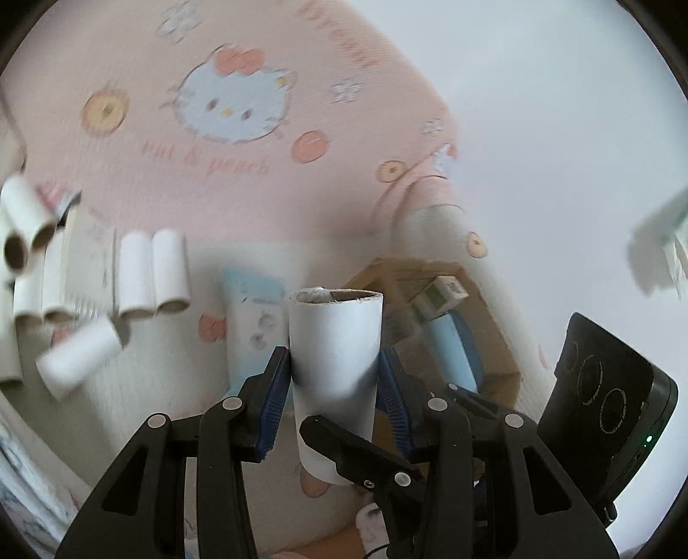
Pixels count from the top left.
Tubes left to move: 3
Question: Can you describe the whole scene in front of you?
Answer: I see a pale surface with a pink cloth printed with a cartoon cat, fruit and flowers behind it. White cardboard tubes are gathered on the left, and an open cardboard box with a few items in it is on the right. My black gripper is in the foreground with a white tube between its fingers.

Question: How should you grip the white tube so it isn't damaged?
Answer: Gently, without crushing its sides.

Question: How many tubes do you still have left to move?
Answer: I have 3 tubes left to move.

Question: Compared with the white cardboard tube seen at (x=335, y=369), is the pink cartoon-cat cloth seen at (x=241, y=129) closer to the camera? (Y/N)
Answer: N

